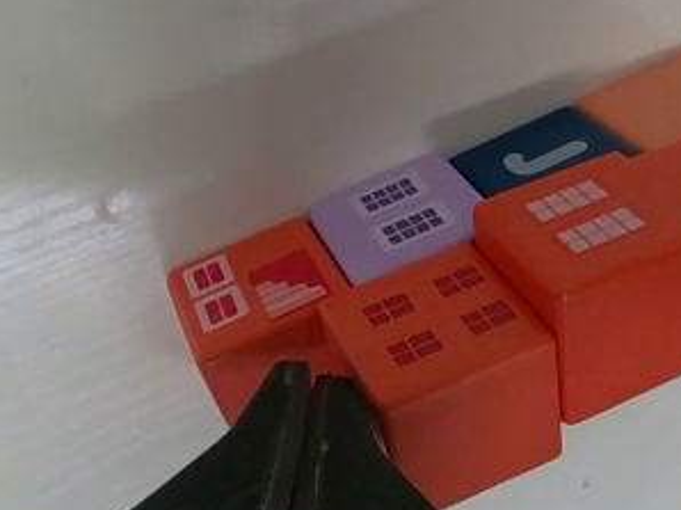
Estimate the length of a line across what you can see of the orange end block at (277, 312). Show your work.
Physical size ≈ 2.9 cm
Edges: (193, 350), (346, 283)
Apparent size = √((346 − 193)² + (350 − 283)²) = 167 px
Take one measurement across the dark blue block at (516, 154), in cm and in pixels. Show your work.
Physical size ≈ 2.9 cm
Edges: (461, 171), (604, 129)
Apparent size = √((604 − 461)² + (171 − 129)²) = 149 px
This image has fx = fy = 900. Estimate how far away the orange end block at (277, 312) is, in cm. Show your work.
Distance from the camera = focal length × physical size / apparent size = 900 × 2.9 / 167 = 15.6 cm
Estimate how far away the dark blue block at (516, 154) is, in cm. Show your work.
Distance from the camera = focal length × physical size / apparent size = 900 × 2.9 / 149 = 17.5 cm
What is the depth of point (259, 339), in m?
0.155
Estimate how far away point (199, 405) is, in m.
0.197
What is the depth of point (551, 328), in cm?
13.8
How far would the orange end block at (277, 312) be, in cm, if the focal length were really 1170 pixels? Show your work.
Distance from the camera = focal length × physical size / apparent size = 1170 × 2.9 / 167 = 20.3 cm
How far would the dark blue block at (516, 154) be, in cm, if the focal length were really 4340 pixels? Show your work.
Distance from the camera = focal length × physical size / apparent size = 4340 × 2.9 / 149 = 84.5 cm
